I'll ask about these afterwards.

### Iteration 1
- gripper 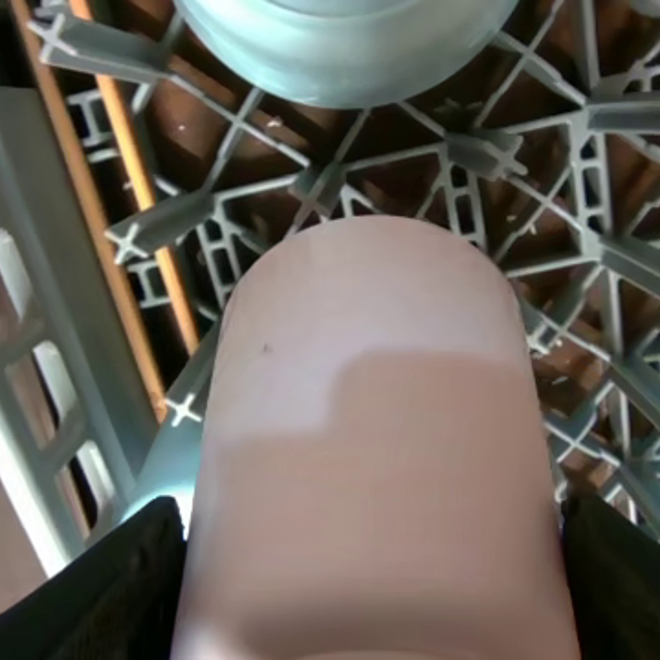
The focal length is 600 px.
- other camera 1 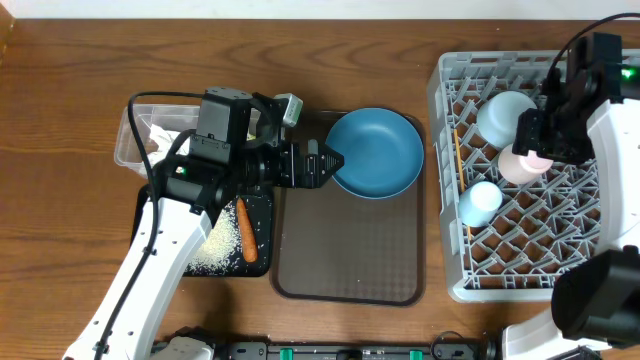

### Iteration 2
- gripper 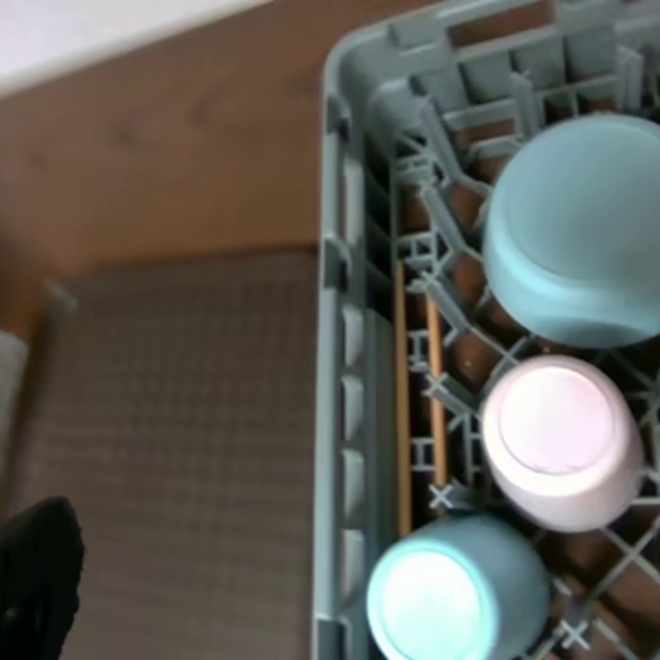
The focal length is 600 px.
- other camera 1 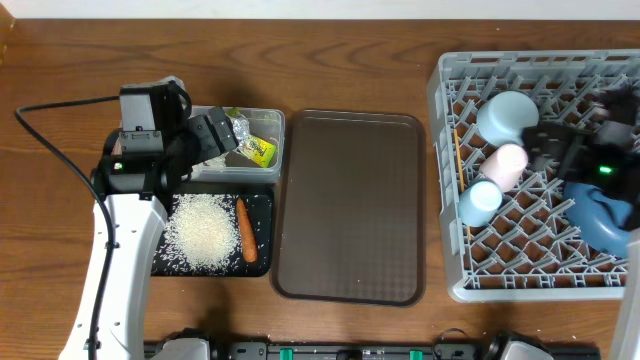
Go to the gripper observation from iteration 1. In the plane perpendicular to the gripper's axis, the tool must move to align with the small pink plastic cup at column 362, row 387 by 1 millimeter to the right and 29 millimeters up.
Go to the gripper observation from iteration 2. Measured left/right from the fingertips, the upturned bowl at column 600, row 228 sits 111 millimeters to the right.
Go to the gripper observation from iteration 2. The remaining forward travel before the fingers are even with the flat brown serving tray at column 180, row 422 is 301 millimeters.
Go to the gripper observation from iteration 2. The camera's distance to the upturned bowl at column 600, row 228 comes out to 271 millimeters.
